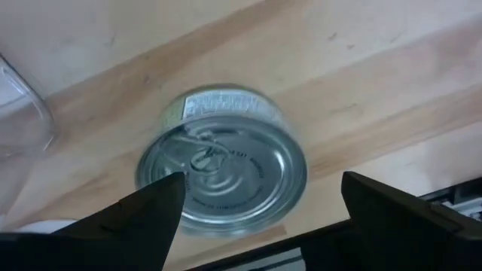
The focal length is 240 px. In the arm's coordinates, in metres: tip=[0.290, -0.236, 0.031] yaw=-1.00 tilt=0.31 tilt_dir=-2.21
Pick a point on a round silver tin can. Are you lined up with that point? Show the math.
Round silver tin can: pixel (222, 159)
Going straight down, the gripper lands at: (260, 158)
Gap right in the picture ≈ -0.018 m
Gap up in the picture ≈ 0.001 m
Picture right, in the arm's axes = (cos(yaw), sin(yaw)) = (cos(-1.00), sin(-1.00)) = (0.540, -0.841)
Picture up, in the arm's axes = (-sin(yaw), cos(yaw)) = (0.841, 0.540)
Move = gap right × picture right + gap up × picture up = -0.018 × (0.540, -0.841) + 0.001 × (0.841, 0.540) = (-0.009, 0.016) m
Goal = tip + move = (0.290, -0.236) + (-0.009, 0.016) = (0.281, -0.220) m
Distance to move = √((-0.009)² + 0.016²) = 0.018 m
Lined up (within 0.02 m)? 0.018 < 0.02, so yes
